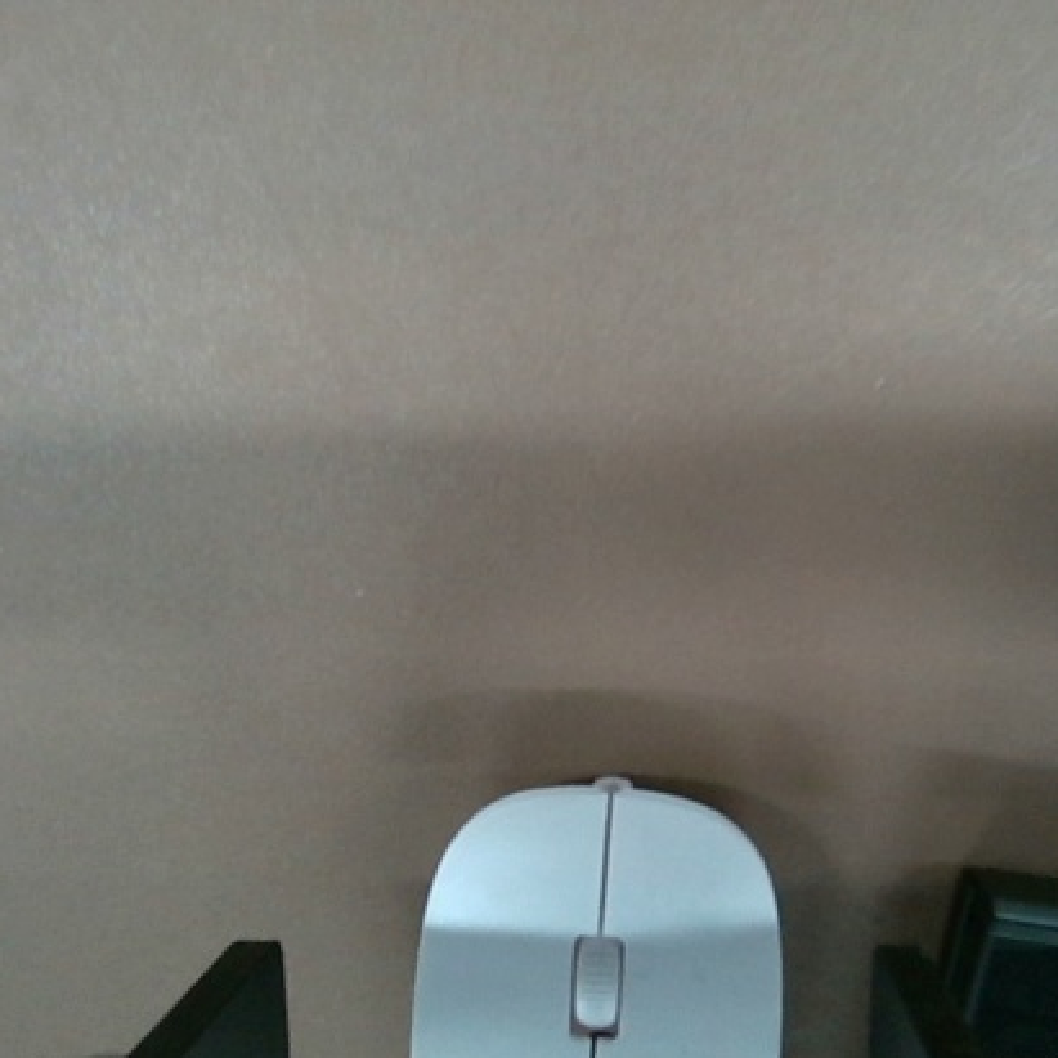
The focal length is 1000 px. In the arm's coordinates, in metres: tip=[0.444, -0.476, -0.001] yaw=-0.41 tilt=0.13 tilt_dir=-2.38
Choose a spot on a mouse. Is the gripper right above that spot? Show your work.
Mouse: at (601, 1007)
Where the gripper would land: (578, 1006)
Offset right in the image ≈ 0.005 m
Offset up in the image ≈ 0.010 m
Image right, in the arm's axes = (cos(yaw), sin(yaw)) = (cos(-0.41), sin(-0.41)) = (0.917, -0.399)
Image up, in the arm's axes = (-sin(yaw), cos(yaw)) = (0.399, 0.917)
Move = offset right × image right + offset up × image up = 0.005 × (0.917, -0.399) + 0.010 × (0.399, 0.917) = (0.009, 0.007) m
Target = tip + move = (0.444, -0.476) + (0.009, 0.007) = (0.453, -0.469) m
Distance to move = √(0.009² + 0.007²) = 0.011 m
Lined up (within 0.02 m)? 0.011 < 0.02, so yes
